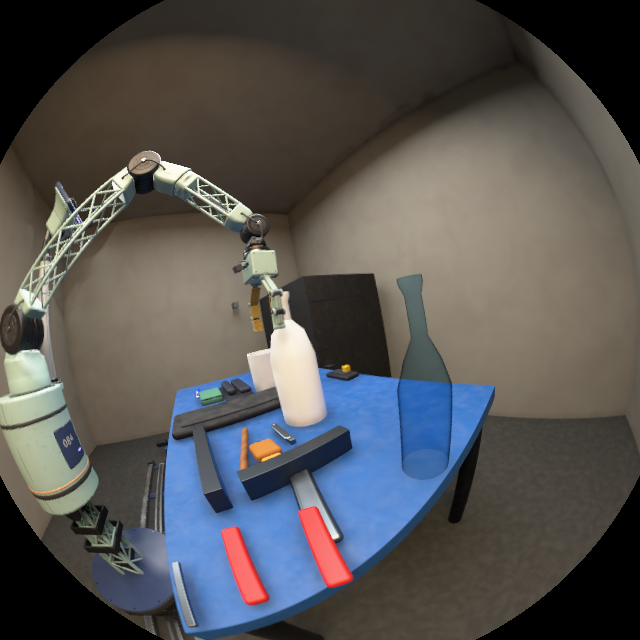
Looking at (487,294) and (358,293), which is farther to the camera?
(358,293)

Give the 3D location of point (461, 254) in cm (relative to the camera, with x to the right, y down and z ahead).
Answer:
(107.3, -49.7, 132.9)

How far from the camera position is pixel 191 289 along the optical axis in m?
2.343

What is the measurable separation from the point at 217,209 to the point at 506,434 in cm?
202.7

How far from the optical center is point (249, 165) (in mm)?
1810

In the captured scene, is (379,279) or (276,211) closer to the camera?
(379,279)

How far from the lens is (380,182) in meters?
1.752

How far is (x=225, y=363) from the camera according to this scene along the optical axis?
252.0 centimetres

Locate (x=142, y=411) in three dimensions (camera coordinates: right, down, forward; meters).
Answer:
(-2.154, 1.110, 1.802)

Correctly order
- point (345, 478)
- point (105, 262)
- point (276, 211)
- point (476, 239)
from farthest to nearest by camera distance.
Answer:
point (276, 211) → point (105, 262) → point (476, 239) → point (345, 478)

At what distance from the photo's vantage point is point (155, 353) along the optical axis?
201.4 centimetres

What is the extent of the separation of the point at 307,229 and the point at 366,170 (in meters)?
1.247

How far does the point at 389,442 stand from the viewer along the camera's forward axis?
44.6 cm

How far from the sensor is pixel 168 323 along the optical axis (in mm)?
2145

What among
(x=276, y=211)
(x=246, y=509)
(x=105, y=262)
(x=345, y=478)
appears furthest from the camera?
(x=276, y=211)

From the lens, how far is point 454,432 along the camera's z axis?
396mm

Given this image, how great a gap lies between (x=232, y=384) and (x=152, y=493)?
47.08 inches

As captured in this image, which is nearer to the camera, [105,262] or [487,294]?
[487,294]

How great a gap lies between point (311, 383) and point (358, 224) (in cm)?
195.4

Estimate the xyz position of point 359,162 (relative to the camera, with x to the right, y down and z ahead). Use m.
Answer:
(0.431, -1.720, 1.876)

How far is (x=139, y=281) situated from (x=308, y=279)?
218.0 centimetres

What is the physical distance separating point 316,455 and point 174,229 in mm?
3039

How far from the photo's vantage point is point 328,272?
2652mm
